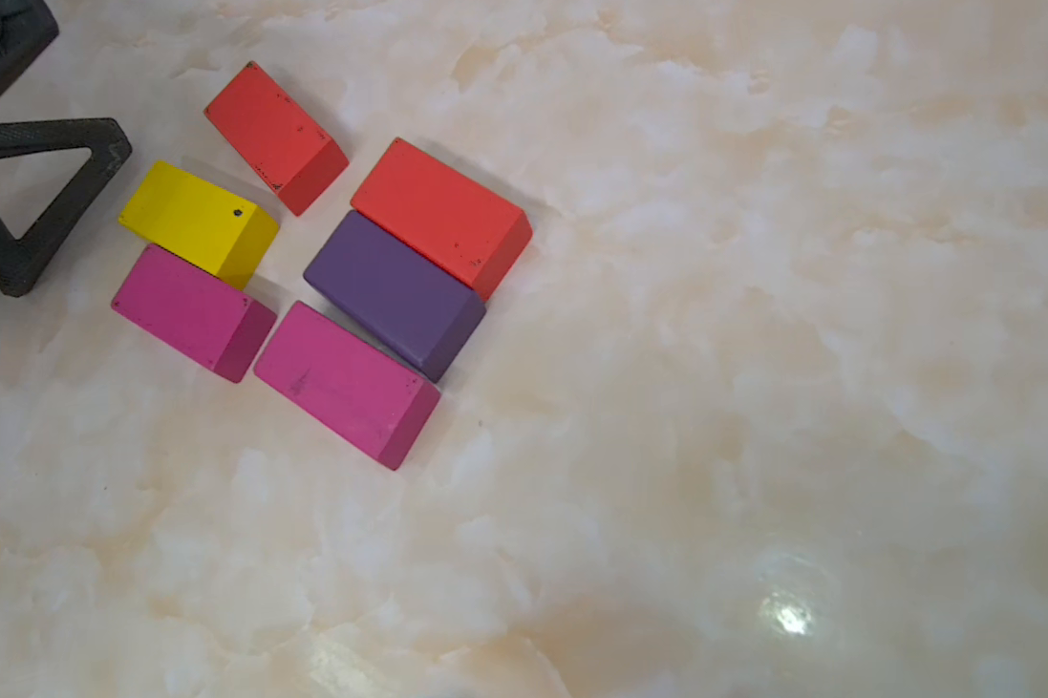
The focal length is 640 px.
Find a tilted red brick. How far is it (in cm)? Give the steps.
Location: (274, 134)
Opposite edges: (249, 164), (304, 110)
Apparent span = √((304 - 249)² + (164 - 110)²) = 77 px
Actual span ≈ 2.9 cm
Distance = focal length · actual span / apparent span = 640 · 2.9 / 77 = 24.1 cm
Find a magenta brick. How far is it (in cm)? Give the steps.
Location: (343, 382)
Opposite edges: (322, 423), (369, 345)
Apparent span = √((369 - 322)² + (423 - 345)²) = 91 px
Actual span ≈ 2.8 cm
Distance = focal length · actual span / apparent span = 640 · 2.8 / 91 = 19.7 cm
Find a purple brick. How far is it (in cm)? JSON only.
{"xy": [394, 291], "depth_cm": 21.4}
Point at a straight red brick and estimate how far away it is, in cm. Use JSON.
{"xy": [438, 212], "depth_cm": 21.8}
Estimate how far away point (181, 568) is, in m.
0.22
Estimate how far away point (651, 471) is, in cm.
19.1
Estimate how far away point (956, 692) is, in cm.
15.7
